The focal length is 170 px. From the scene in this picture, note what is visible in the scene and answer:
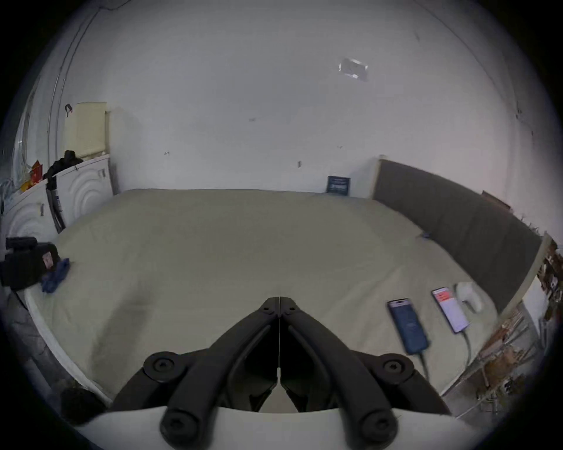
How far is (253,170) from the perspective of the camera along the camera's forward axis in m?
1.10

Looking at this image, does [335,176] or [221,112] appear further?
[335,176]

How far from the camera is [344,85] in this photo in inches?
32.84

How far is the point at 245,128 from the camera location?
38.04 inches

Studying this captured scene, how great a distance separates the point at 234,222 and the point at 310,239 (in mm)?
299

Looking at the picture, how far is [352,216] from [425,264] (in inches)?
16.32

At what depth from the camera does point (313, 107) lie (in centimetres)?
92.0

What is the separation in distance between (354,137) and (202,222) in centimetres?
111.9

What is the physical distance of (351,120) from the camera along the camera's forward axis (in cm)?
96.1

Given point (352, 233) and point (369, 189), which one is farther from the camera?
point (369, 189)

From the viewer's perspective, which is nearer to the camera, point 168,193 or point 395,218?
point 395,218

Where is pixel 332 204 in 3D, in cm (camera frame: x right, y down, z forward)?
(29.3, -12.0, 91.8)

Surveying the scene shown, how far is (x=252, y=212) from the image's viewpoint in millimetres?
733

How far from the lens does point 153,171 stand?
40.26 inches

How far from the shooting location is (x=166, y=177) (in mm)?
1061

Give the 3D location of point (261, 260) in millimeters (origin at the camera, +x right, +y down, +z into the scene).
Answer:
(-55, 98, 450)

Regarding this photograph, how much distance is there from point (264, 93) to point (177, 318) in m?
1.21

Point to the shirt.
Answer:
(56, 276)
